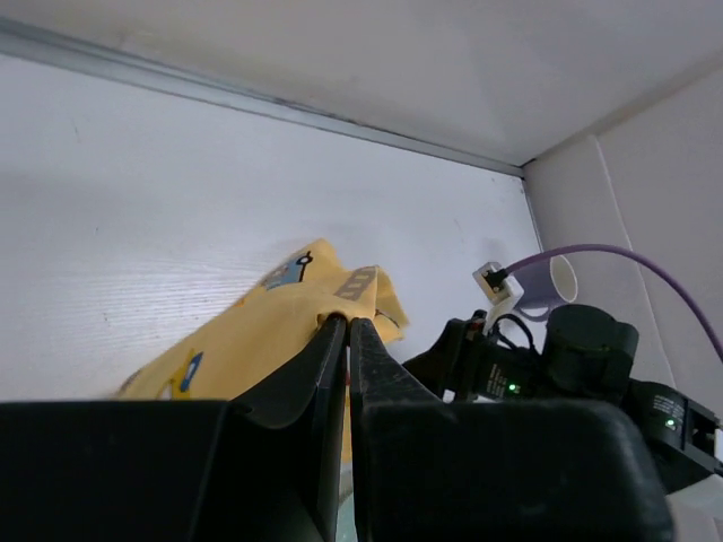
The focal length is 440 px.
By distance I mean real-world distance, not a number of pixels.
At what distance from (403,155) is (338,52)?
22.1 centimetres

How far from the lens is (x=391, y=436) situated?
3.2 centimetres

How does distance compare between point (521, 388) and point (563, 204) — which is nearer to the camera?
point (521, 388)

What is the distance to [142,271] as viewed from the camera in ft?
1.325

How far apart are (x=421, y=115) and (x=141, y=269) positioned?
477 millimetres

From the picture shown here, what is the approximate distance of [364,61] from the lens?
0.540m

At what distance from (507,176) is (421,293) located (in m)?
0.410

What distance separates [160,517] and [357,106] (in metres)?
0.652

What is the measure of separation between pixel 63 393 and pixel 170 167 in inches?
9.14

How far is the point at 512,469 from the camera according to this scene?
0.100ft

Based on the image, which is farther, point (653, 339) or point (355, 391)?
point (653, 339)

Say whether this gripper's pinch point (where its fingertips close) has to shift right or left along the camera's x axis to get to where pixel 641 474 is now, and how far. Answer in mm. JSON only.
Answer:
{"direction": "right", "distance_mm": 25}

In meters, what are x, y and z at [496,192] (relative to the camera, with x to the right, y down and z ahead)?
(0.256, -0.165, 0.857)

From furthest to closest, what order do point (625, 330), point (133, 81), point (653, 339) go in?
point (653, 339) > point (133, 81) > point (625, 330)

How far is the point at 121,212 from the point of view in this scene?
0.406m

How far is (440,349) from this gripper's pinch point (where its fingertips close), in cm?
29.1

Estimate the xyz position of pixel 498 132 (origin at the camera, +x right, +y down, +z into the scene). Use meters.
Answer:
(0.245, -0.264, 0.803)

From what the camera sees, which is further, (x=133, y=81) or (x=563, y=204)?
(x=563, y=204)

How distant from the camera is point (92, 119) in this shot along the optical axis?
0.413 m

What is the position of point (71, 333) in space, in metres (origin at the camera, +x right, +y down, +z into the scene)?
(-0.238, 0.046, 0.355)

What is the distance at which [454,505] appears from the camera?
0.029 metres

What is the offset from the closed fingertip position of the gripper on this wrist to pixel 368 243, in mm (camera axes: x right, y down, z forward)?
(11, -62, 450)

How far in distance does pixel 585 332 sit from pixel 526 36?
1.339 feet

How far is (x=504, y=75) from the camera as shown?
2.074 ft

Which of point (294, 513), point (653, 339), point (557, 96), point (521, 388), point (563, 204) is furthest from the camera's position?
point (563, 204)

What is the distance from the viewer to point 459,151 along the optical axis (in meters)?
0.821

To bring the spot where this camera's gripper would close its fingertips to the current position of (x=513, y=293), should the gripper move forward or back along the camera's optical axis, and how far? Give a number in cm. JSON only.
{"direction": "forward", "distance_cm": 26.2}
